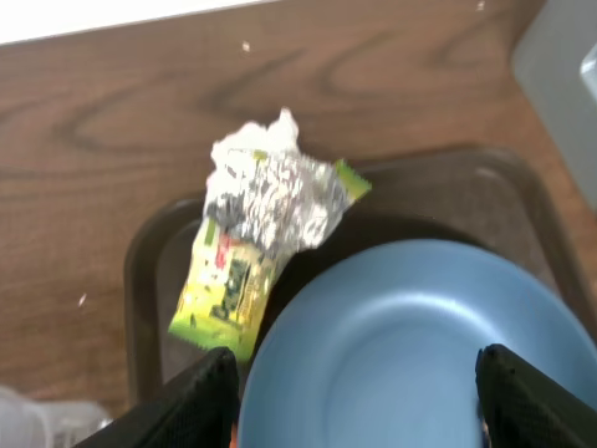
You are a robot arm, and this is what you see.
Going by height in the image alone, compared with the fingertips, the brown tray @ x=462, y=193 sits higher.
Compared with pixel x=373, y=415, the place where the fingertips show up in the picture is higher.
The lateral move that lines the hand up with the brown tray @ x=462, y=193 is 3 in right.
